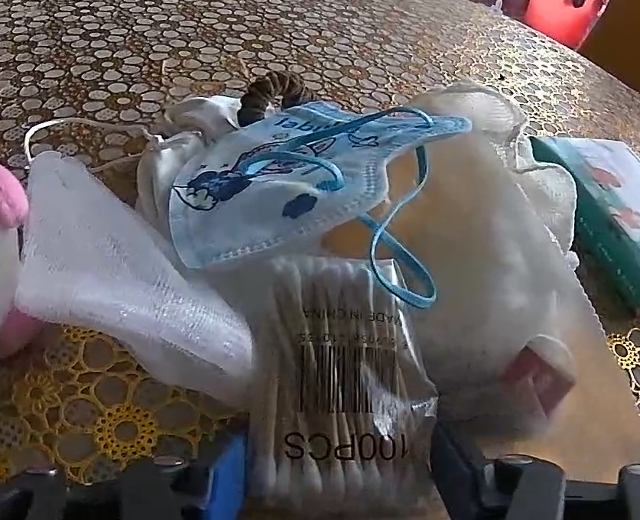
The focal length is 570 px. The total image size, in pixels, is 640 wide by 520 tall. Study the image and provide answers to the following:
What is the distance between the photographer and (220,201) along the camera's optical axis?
188 mm

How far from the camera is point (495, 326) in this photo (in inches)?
6.68

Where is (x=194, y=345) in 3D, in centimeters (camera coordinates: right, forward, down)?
(-3.2, 14.0, 2.1)

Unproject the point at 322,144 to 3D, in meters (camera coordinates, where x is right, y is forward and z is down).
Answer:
(0.001, 0.204, -0.042)

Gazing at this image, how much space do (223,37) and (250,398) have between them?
0.282 meters

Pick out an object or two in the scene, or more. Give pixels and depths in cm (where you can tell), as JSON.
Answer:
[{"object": "gold lace-pattern cover", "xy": [194, 15]}, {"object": "folded white gauze", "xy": [118, 276], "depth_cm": 13.6}, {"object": "plastic bag", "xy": [501, 261], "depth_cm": 18.2}, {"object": "brown hair tie", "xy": [271, 92]}]

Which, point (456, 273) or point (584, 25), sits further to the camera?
point (584, 25)

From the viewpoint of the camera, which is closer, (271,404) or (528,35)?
(271,404)

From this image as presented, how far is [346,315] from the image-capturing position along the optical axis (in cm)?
16.1

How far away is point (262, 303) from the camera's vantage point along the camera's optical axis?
0.163 m

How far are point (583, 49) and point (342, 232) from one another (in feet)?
2.437

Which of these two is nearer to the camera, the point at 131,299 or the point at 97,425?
the point at 131,299

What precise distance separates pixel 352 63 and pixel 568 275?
237 millimetres

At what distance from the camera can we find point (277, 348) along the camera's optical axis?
158 mm

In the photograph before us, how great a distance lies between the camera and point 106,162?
25.0cm

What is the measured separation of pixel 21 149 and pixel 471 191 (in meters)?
0.205

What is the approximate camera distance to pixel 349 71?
1.169 ft

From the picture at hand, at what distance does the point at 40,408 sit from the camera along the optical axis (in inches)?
6.37
